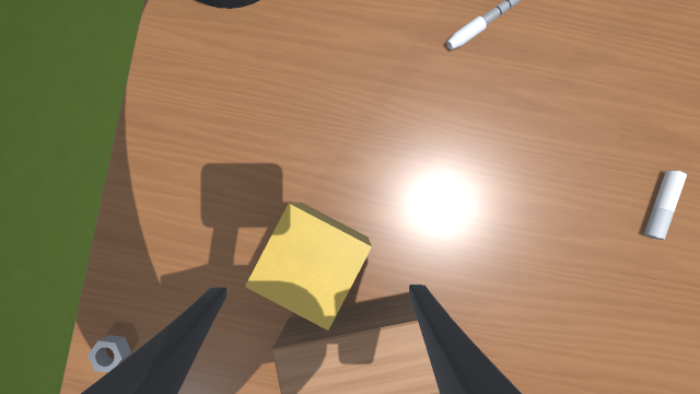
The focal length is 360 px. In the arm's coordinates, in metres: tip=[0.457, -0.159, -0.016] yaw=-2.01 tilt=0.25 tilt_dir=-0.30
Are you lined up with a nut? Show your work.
Nut: at (102, 357)
Where the gripper would land: (324, 274)
Offset right in the picture ≈ -0.150 m
Offset up in the picture ≈ -0.063 m
Picture right, in the arm's axes = (cos(yaw), sin(yaw)) = (cos(-2.01), sin(-2.01)) = (-0.425, -0.905)
Picture up, in the arm's axes = (-sin(yaw), cos(yaw)) = (0.905, -0.425)
Move = offset right × picture right + offset up × picture up = -0.150 × (-0.425, -0.905) + (-0.063) × (0.905, -0.425) = (0.007, 0.163) m
Target = tip + move = (0.457, -0.159) + (0.007, 0.163) = (0.464, 0.004) m
Length of the move = √(0.007² + 0.163²) = 0.163 m
Lined up (within 0.02 m)? 0.163 ≥ 0.02, so no
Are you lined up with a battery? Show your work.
Battery: at (665, 205)
Where the gripper would land: (324, 274)
Offset right in the picture ≈ 0.213 m
Offset up in the picture ≈ 0.034 m
Picture right, in the arm's axes = (cos(yaw), sin(yaw)) = (cos(-2.01), sin(-2.01)) = (-0.425, -0.905)
Picture up, in the arm's axes = (-sin(yaw), cos(yaw)) = (0.905, -0.425)
Move = offset right × picture right + offset up × picture up = 0.213 × (-0.425, -0.905) + 0.034 × (0.905, -0.425) = (-0.060, -0.207) m
Target = tip + move = (0.457, -0.159) + (-0.060, -0.207) = (0.397, -0.366) m
Length of the move = √((-0.060)² + (-0.207)²) = 0.216 m
Lined up (within 0.02 m)? 0.216 ≥ 0.02, so no
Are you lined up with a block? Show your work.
Block: at (310, 264)
Where the gripper would land: (324, 274)
Offset right in the picture ≈ -0.007 m
Offset up in the picture ≈ 0.006 m
Picture right, in the arm's axes = (cos(yaw), sin(yaw)) = (cos(-2.01), sin(-2.01)) = (-0.425, -0.905)
Picture up, in the arm's axes = (-sin(yaw), cos(yaw)) = (0.905, -0.425)
Move = offset right × picture right + offset up × picture up = -0.007 × (-0.425, -0.905) + 0.006 × (0.905, -0.425) = (0.008, 0.004) m
Target = tip + move = (0.457, -0.159) + (0.008, 0.004) = (0.465, -0.155) m
Length of the move = √(0.008² + 0.004²) = 0.009 m
Lined up (within 0.02 m)? 0.009 < 0.02, so yes
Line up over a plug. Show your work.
Plug: at (478, 24)
Where the gripper would land: (324, 274)
Offset right in the picture ≈ 0.096 m
Offset up in the picture ≈ 0.150 m
Picture right, in the arm's axes = (cos(yaw), sin(yaw)) = (cos(-2.01), sin(-2.01)) = (-0.425, -0.905)
Picture up, in the arm's axes = (-sin(yaw), cos(yaw)) = (0.905, -0.425)
Move = offset right × picture right + offset up × picture up = 0.096 × (-0.425, -0.905) + 0.150 × (0.905, -0.425) = (0.095, -0.151) m
Target = tip + move = (0.457, -0.159) + (0.095, -0.151) = (0.552, -0.310) m
Length of the move = √(0.095² + (-0.151)²) = 0.178 m
Lined up before the move (within 0.02 m)? 0.178 ≥ 0.02, so no
